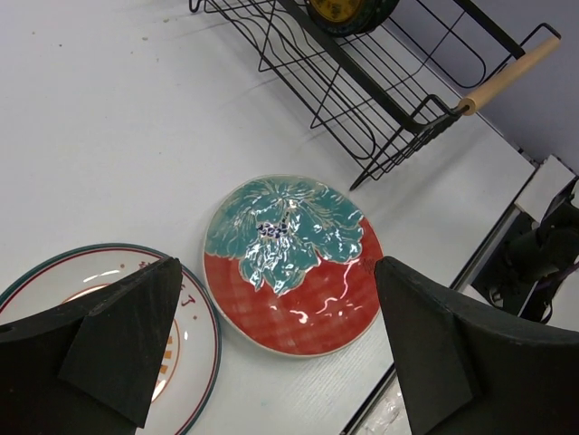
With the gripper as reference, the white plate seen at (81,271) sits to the left.
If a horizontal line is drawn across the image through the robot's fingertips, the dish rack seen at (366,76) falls above it.
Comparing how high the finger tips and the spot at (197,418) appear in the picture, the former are higher.
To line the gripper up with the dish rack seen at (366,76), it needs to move 8.5 centimetres right.
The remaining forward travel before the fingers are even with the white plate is 9.3 centimetres.
